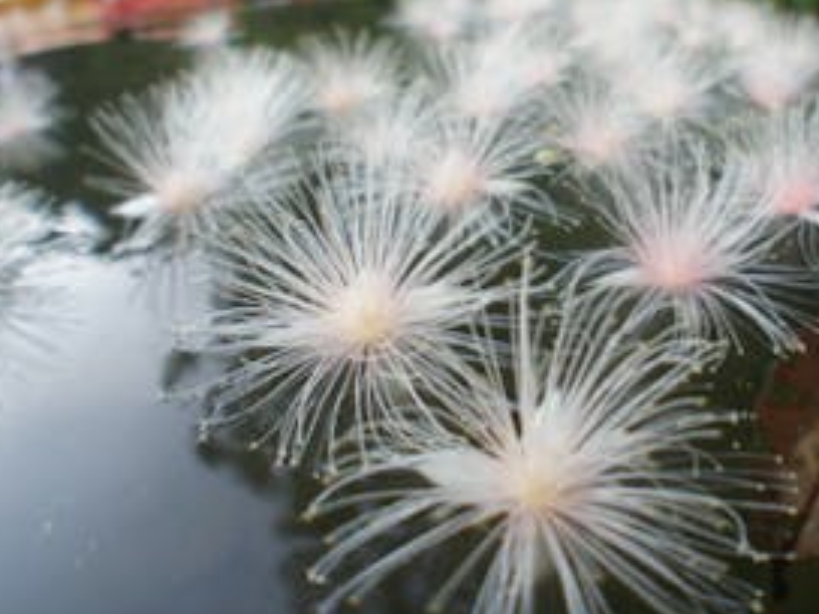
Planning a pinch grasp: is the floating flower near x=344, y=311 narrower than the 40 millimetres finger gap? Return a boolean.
False
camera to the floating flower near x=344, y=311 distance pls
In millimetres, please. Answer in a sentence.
From the viewpoint of this photo, the floating flower near x=344, y=311 is 182 millimetres away.
